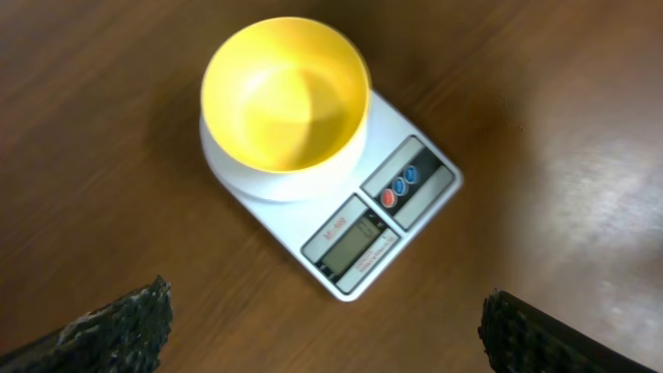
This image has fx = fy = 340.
(1) How far must I translate sideways so my jaws align with the white scale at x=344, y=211 (cm)?
Solution: right by 1.1 cm
(2) If the hand keeps moving straight where it points, how far until the fingertips are level with the blue TARE button at x=410, y=172?
a: 40.6 cm b: 58.2 cm c: 28.3 cm d: 19.7 cm
Solution: d: 19.7 cm
(3) Would the white scale remain out ahead of the end effector after it moves 8.1 cm forward?
a: Yes b: No
Solution: a: Yes
(4) How far do the fingertips need to slide left or right to match up with the blue TARE button at x=410, y=172?
a: right by 6.9 cm b: left by 6.9 cm
Solution: a: right by 6.9 cm
